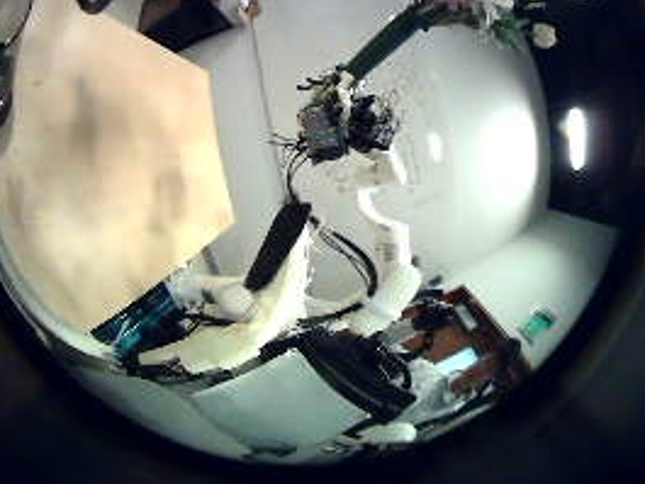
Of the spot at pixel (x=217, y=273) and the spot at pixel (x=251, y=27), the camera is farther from the spot at pixel (x=217, y=273).
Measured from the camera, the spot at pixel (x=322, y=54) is 29 inches away.
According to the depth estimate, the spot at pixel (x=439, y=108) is 37 inches from the camera.
